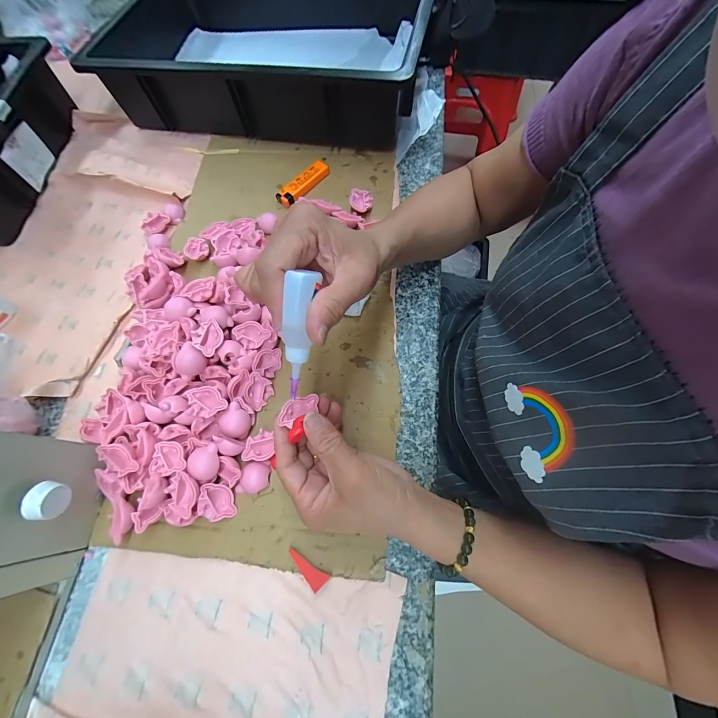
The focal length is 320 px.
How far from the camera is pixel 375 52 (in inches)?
22.27

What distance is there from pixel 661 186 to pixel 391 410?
24.3 centimetres

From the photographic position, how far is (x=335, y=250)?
213mm

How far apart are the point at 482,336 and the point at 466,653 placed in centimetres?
134.7

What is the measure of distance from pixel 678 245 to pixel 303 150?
1.519 ft

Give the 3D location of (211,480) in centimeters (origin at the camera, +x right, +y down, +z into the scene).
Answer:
(-13.1, 10.8, 28.3)

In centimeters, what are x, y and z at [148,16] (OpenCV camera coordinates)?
(-33.5, -54.3, 49.8)

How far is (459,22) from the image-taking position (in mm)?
574

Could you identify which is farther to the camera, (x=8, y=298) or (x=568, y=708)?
(x=568, y=708)

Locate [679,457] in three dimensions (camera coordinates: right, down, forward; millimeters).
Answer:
(157, 48, 158)

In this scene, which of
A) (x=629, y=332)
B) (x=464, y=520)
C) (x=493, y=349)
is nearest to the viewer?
(x=629, y=332)

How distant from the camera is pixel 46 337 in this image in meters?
0.362

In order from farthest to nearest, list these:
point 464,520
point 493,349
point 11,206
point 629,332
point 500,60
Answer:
1. point 500,60
2. point 11,206
3. point 493,349
4. point 464,520
5. point 629,332

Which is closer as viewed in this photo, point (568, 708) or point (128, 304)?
point (128, 304)

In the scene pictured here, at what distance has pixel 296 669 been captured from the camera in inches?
9.92

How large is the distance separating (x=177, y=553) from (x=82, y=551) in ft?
0.276

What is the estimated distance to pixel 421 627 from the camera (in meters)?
0.259

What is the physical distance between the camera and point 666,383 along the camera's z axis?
0.167m

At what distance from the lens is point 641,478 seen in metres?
0.172

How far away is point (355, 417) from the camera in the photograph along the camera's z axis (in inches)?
12.51

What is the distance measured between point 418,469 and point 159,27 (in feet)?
2.620

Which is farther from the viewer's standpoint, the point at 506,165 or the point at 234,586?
the point at 506,165

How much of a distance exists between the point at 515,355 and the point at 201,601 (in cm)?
33.2
